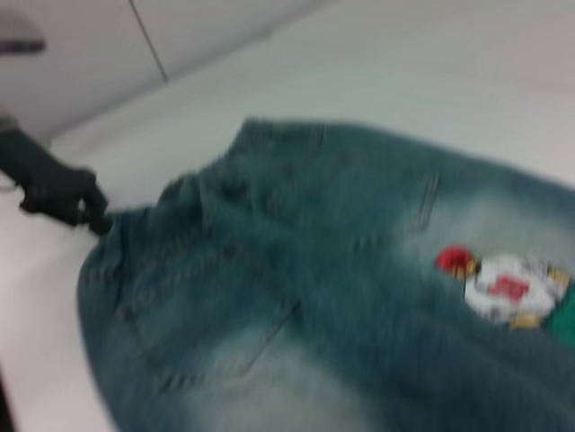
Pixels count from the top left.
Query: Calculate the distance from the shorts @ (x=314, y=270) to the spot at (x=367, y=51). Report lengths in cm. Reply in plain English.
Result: The distance of the shorts @ (x=314, y=270) from the spot at (x=367, y=51) is about 46.3 cm.
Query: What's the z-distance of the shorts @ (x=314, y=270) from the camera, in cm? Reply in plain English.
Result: The shorts @ (x=314, y=270) lies at roughly 41.1 cm from the camera.
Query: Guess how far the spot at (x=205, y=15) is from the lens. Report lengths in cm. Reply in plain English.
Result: The estimated depth of the spot at (x=205, y=15) from the camera is 89.1 cm.
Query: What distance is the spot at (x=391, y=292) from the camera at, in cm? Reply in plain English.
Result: Along the camera's viewing axis, the spot at (x=391, y=292) is 37.6 cm out.
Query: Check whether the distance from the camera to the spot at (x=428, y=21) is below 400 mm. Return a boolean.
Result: false
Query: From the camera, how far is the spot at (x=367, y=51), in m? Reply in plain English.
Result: The spot at (x=367, y=51) lies at roughly 0.774 m from the camera.
